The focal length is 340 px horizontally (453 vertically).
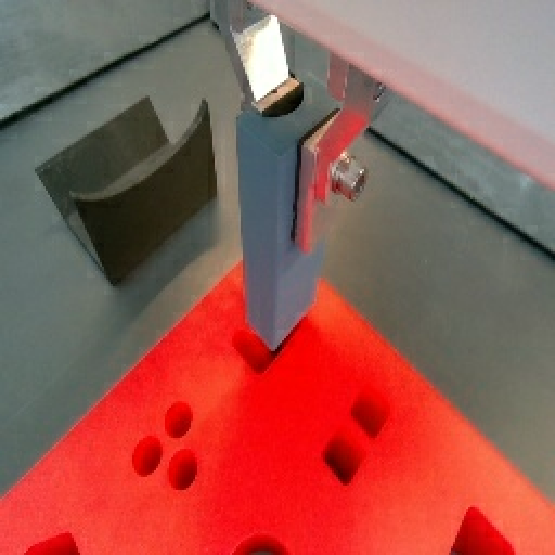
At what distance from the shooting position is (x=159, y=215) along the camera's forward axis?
0.29 metres

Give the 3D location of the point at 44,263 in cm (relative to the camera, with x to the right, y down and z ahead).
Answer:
(-19.7, -1.1, 29.3)

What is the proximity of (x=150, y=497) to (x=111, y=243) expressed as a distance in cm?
15.4

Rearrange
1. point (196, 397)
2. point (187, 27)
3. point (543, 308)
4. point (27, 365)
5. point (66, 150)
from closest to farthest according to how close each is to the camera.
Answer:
1. point (196, 397)
2. point (27, 365)
3. point (543, 308)
4. point (66, 150)
5. point (187, 27)

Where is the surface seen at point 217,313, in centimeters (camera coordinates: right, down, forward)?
(-3.4, 1.6, 21.5)

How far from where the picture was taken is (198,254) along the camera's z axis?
0.30 meters

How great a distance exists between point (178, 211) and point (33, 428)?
0.537 feet

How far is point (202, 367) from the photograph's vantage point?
7.80 inches

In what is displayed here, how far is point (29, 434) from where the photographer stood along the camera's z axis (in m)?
0.23

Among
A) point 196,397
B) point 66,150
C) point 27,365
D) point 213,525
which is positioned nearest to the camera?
point 213,525

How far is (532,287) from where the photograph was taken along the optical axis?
0.953 feet

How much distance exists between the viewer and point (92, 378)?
247 millimetres

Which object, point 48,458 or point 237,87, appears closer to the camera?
point 48,458

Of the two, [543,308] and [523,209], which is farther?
[523,209]

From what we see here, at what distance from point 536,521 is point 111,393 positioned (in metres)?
0.22

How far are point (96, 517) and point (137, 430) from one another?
0.03 metres

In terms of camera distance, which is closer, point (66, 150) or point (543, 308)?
point (543, 308)

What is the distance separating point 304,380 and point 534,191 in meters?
0.27

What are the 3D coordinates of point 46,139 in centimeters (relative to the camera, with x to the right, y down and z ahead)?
(-24.6, -11.5, 36.9)

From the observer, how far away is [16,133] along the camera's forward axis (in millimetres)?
372

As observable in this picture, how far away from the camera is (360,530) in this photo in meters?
0.16

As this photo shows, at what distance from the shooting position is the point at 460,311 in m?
0.28

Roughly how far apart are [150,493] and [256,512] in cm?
5.3
